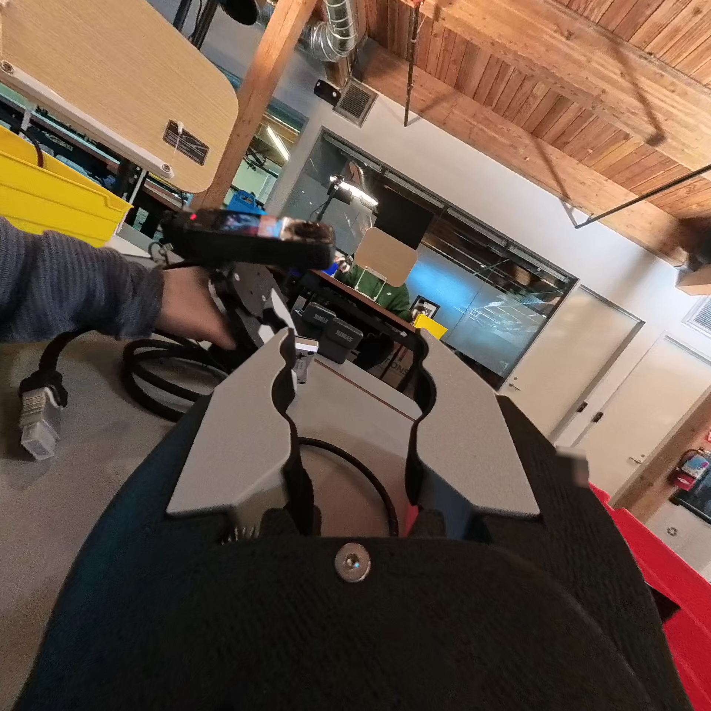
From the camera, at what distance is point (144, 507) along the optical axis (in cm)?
6.2

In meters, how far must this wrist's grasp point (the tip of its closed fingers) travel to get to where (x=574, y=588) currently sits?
0.122

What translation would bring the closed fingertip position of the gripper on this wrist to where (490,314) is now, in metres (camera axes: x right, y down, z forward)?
(1.773, -0.527, 3.754)

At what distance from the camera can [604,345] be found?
3.803 meters

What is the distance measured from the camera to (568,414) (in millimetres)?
3974

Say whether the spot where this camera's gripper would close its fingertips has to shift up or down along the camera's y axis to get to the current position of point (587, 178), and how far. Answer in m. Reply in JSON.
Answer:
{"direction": "up", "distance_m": 2.021}

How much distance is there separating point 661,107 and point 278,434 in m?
3.692

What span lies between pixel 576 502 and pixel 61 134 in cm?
298.6

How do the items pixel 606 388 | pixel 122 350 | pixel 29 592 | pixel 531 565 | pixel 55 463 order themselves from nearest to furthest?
pixel 531 565
pixel 29 592
pixel 55 463
pixel 122 350
pixel 606 388

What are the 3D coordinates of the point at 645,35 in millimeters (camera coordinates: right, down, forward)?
(2045, -2259, 2105)

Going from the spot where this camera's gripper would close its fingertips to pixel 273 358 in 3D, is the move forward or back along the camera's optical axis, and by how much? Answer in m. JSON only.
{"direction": "back", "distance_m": 0.044}

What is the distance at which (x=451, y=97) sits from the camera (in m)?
3.456

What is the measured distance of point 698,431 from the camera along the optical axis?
2560 millimetres

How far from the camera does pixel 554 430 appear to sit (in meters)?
4.035

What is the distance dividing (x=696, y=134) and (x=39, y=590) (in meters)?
3.854

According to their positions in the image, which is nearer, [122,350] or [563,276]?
[122,350]

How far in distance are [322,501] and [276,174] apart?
15.271 ft

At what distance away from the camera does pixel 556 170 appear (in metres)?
3.453

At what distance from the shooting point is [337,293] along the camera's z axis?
194.4cm

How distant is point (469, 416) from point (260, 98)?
3458 millimetres

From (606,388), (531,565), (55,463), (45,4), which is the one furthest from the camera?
(606,388)

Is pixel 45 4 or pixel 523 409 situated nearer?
pixel 45 4

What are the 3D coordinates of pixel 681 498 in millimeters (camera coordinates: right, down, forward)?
(3600, 1584, 3294)

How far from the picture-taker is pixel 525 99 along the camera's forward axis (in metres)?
3.078

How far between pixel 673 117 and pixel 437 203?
80.92 inches

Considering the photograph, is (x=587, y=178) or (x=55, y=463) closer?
(x=55, y=463)

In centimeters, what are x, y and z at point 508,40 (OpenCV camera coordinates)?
(117.6, -241.6, 229.1)
